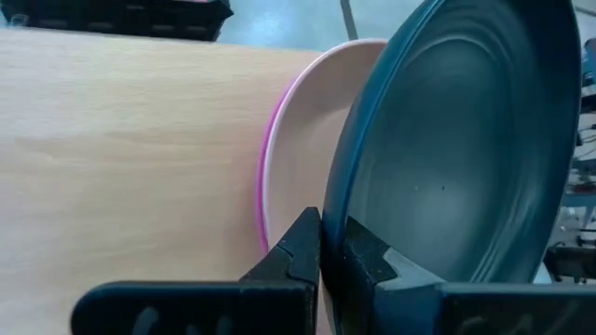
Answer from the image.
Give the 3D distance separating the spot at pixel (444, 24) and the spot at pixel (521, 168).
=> About 10.7 cm
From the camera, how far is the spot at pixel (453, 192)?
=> About 15.4 cm
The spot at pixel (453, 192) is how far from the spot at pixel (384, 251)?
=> About 10.1 cm
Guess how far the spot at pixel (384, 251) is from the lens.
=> About 7.2 cm
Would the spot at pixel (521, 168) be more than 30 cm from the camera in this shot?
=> No
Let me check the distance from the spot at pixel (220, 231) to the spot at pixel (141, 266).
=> About 3.9 cm
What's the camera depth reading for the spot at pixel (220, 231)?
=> About 15.6 cm
